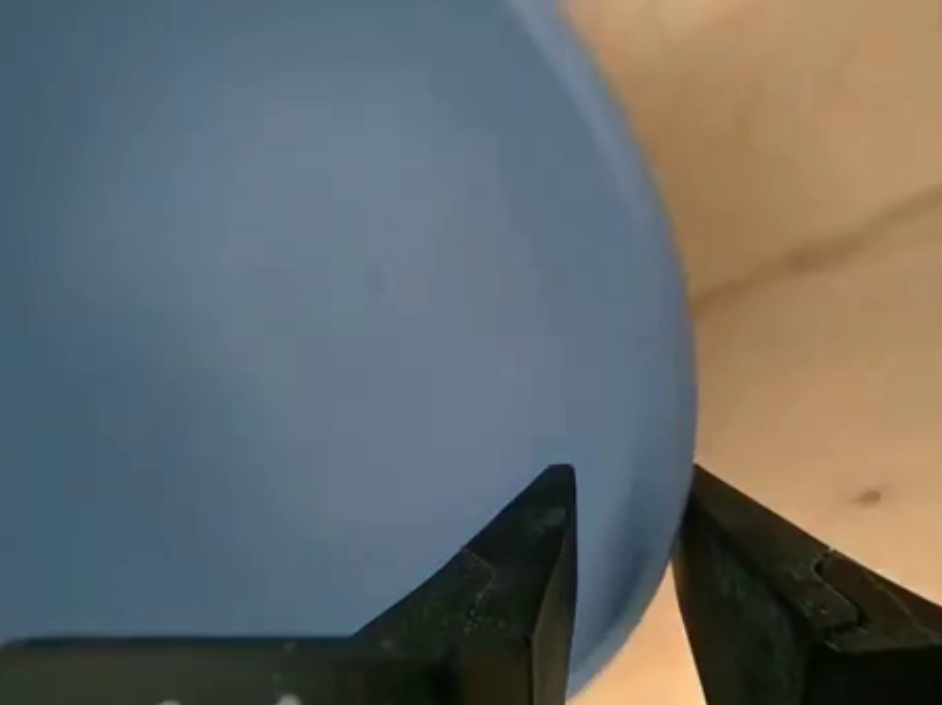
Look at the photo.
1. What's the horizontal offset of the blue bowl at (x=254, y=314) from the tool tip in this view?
Left: 9 centimetres
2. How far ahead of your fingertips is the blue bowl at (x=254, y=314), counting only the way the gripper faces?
About 6 centimetres
